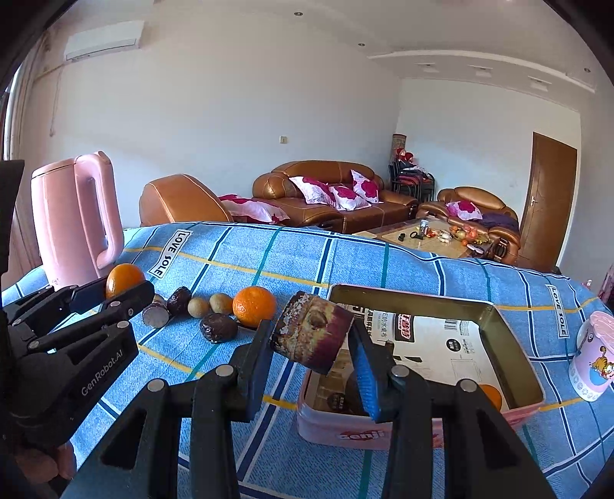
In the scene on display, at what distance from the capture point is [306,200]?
2.120m

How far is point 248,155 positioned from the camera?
2.278m

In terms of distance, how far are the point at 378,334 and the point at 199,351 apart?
0.187 metres

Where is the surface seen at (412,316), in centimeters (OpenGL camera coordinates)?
(12.0, -6.0, -25.1)

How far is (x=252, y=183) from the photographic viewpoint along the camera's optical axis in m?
2.441

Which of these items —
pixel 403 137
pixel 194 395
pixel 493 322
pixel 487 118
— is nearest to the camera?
pixel 194 395

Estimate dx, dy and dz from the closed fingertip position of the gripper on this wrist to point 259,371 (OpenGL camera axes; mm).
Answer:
(-21, -7, 43)

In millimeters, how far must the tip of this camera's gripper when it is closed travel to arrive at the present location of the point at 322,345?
33

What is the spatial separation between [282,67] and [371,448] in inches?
122.52

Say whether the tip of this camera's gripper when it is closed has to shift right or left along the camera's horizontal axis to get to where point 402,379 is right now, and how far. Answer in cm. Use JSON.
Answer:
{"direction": "right", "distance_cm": 3.2}

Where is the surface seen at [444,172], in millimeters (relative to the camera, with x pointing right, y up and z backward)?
(2357, 1594, -3403)

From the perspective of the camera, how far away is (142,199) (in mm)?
1342

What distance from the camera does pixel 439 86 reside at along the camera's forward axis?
2.875m

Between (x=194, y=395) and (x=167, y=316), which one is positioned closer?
(x=194, y=395)

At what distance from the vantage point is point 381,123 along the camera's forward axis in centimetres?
346.6

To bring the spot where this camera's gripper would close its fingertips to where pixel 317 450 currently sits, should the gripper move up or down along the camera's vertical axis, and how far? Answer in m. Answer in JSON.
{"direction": "down", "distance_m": 0.095}

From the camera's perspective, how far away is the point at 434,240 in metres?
1.535

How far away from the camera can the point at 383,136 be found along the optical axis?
3.601m

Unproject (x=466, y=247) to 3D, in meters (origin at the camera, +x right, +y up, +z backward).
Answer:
(1.173, 0.127, -1.479)

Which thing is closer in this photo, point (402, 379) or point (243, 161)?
point (402, 379)

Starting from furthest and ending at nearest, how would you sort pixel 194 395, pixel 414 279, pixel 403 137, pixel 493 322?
1. pixel 403 137
2. pixel 414 279
3. pixel 493 322
4. pixel 194 395

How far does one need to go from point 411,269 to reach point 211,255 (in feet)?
0.913

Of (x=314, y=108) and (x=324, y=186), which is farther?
(x=314, y=108)

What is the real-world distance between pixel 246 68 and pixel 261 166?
1.178m

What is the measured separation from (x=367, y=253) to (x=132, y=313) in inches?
10.69

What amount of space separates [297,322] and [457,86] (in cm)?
483.0

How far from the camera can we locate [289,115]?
238.7cm
